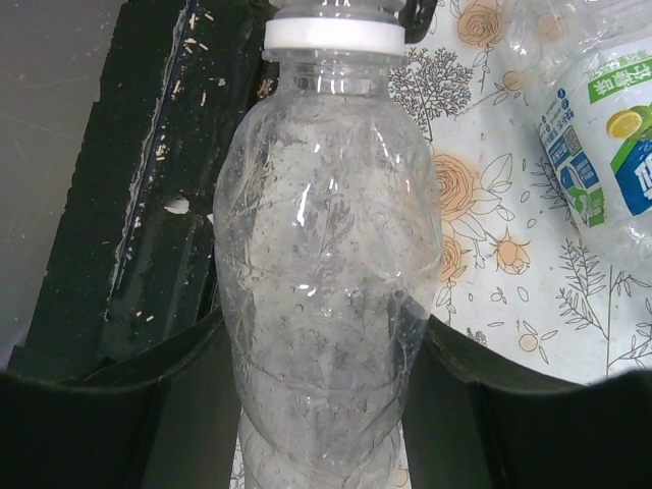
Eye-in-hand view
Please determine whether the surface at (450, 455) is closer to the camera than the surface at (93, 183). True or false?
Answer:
true
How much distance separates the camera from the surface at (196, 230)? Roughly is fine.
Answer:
~10 inches
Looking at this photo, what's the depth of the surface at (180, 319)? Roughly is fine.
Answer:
~10 inches
